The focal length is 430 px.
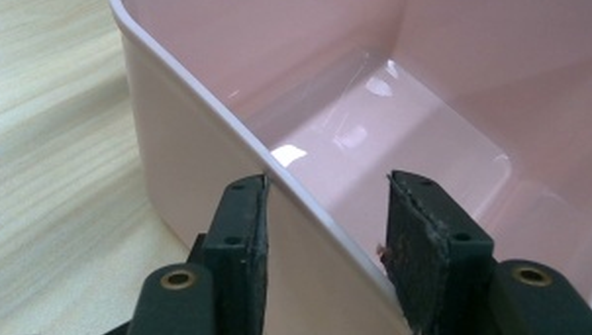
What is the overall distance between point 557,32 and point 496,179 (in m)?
0.095

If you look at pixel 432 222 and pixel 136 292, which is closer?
pixel 432 222

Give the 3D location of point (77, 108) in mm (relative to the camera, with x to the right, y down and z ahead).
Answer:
(-125, -34, 243)

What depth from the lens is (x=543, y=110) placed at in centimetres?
25.7

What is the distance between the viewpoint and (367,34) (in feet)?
0.991

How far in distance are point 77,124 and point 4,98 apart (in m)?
0.042

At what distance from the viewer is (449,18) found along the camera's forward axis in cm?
27.3

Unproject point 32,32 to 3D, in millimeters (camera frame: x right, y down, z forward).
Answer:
(-163, -84, 263)

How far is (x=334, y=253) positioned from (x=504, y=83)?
0.223 meters

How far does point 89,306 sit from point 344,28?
0.732 ft

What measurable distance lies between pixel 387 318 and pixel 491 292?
0.031m

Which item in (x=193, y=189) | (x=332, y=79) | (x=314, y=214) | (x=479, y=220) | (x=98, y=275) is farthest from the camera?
(x=332, y=79)

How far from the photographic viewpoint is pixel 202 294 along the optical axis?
0.211 ft

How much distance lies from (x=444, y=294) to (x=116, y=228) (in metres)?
0.182

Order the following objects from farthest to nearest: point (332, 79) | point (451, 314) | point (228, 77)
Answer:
1. point (332, 79)
2. point (228, 77)
3. point (451, 314)

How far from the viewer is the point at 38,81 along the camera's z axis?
0.808 feet

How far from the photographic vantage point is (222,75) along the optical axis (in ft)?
0.762

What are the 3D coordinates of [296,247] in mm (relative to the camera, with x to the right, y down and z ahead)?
(0, 22, 116)

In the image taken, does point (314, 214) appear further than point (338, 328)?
No

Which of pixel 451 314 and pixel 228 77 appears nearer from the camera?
pixel 451 314

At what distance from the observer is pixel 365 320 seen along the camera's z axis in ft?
0.349

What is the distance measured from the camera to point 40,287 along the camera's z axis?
0.191 m

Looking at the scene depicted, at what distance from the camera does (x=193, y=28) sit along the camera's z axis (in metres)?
0.198
